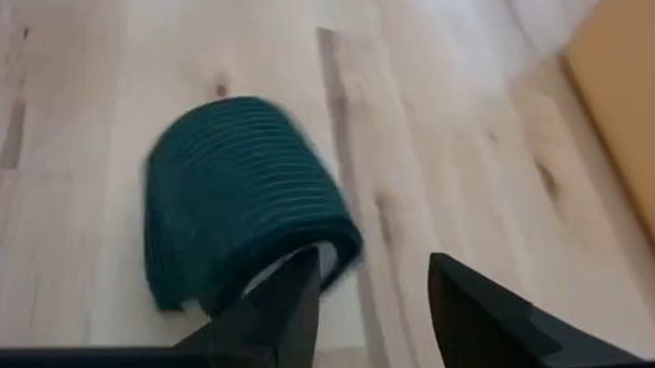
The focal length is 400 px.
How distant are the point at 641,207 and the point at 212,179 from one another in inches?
10.56

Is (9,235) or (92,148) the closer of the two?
(9,235)

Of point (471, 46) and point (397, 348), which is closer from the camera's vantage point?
point (397, 348)

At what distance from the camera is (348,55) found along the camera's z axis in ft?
0.724

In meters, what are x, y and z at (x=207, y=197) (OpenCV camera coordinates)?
(-0.030, 0.003, 0.102)

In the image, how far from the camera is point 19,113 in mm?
143

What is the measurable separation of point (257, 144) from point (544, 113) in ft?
0.761

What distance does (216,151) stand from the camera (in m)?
0.108

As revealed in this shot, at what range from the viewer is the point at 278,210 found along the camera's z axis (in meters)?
0.097

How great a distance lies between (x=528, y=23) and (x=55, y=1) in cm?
31.8

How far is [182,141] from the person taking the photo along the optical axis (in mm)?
114

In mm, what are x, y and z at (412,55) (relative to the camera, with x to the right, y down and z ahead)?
(51, -77, 243)

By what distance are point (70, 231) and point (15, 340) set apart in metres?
0.034

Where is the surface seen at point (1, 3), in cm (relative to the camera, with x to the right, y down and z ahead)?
(-12.6, -7.0, 16.1)

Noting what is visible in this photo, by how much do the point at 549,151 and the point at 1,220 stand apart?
27.2cm

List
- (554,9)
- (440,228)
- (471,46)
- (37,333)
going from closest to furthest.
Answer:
(37,333), (440,228), (471,46), (554,9)

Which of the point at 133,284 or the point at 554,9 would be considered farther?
the point at 554,9

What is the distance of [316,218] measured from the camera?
0.326 feet

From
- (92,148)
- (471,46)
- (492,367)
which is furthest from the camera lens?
(471,46)

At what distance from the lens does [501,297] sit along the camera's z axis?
0.248 ft

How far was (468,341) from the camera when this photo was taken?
0.078 meters

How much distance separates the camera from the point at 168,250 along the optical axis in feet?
0.341

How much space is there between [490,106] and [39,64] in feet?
0.751
